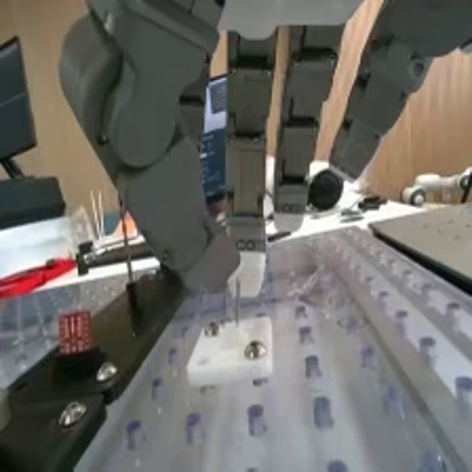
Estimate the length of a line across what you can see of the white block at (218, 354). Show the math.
Actual size ≈ 3.7 cm
Opposite edges: (191, 359), (269, 345)
Apparent size = √((269 − 191)² + (359 − 345)²) = 79 px
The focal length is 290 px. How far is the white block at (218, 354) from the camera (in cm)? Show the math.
Distance from the camera = focal length × actual size ÷ apparent size = 290 × 3.7 ÷ 79 = 13.6 cm
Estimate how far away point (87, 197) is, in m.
2.795
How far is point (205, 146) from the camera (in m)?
0.995
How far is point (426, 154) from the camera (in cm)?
234.9
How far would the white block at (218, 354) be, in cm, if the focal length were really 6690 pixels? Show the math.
Distance from the camera = focal length × actual size ÷ apparent size = 6690 × 3.7 ÷ 79 = 313.3 cm
